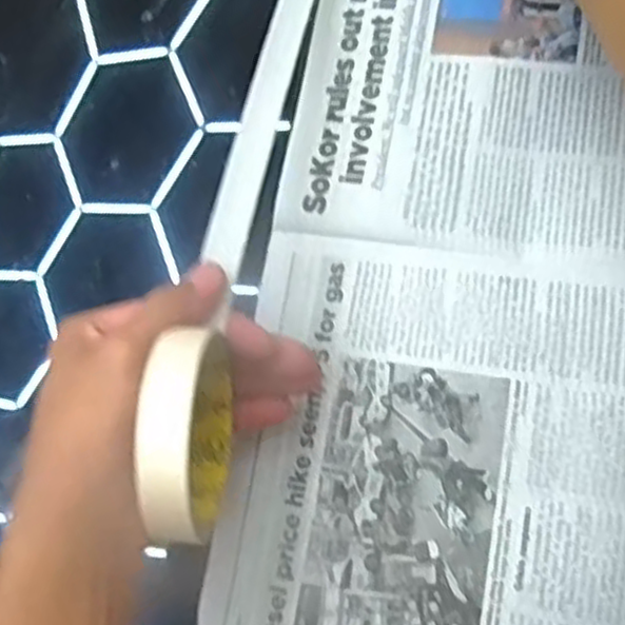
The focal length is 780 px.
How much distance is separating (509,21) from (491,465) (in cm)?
23.5

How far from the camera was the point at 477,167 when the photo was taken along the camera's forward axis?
16.03 inches

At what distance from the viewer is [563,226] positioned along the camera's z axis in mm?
392

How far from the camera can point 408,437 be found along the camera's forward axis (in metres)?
0.380

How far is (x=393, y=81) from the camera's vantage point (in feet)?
1.396

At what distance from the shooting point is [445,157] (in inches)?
16.14

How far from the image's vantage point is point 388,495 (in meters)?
0.377

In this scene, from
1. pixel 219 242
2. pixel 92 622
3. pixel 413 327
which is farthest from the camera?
pixel 413 327

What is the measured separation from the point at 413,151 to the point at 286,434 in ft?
0.528

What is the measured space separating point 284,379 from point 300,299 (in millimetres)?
67

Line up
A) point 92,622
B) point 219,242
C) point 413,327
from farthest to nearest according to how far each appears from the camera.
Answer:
point 413,327
point 219,242
point 92,622

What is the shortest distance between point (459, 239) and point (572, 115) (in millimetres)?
89

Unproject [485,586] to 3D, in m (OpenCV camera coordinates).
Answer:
(0.076, 0.120, 0.355)

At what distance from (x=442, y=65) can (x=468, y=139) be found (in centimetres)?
4.6

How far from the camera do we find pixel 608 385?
36.3 centimetres

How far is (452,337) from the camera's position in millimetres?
385

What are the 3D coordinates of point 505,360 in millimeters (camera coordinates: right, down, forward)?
(90, 22, 375)

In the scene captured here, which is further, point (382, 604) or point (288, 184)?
point (288, 184)

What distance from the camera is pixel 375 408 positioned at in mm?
387

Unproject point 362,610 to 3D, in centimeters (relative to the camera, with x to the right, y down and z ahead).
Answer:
(2.2, 13.6, 36.5)

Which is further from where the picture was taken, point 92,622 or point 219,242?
point 219,242
